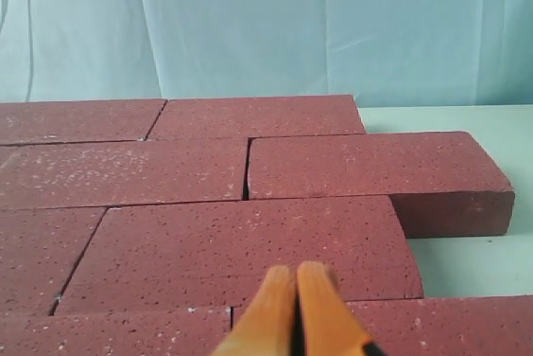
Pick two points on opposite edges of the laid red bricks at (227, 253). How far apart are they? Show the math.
Real size ≈ 23.6 cm
Endpoints: (81, 260), (407, 246)
Size in pixels = √((407 - 81)² + (260 - 246)²) = 326 px
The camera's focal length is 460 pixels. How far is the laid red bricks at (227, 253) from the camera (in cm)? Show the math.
Distance from the camera = focal length × real size / size in pixels = 460 × 23.6 / 326 = 33.3 cm
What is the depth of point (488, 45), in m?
0.648
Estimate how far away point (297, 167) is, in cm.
44.5
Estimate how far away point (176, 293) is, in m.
0.306
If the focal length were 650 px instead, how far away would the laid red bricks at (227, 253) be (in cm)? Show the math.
Distance from the camera = focal length × real size / size in pixels = 650 × 23.6 / 326 = 47.1 cm
